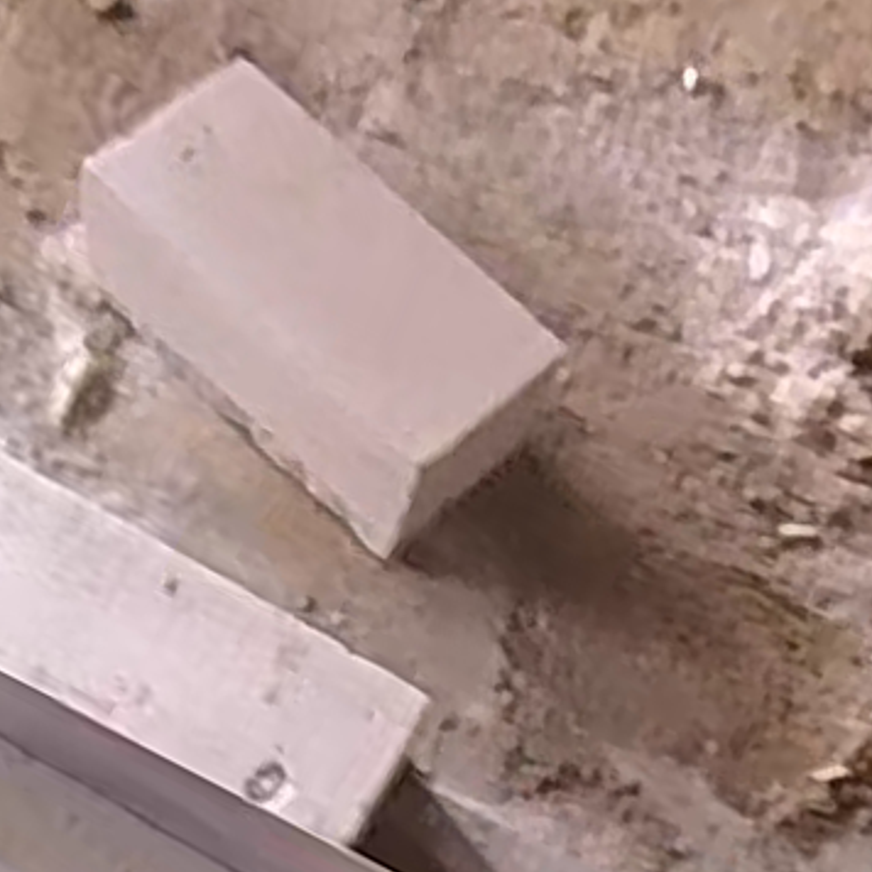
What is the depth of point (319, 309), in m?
0.591
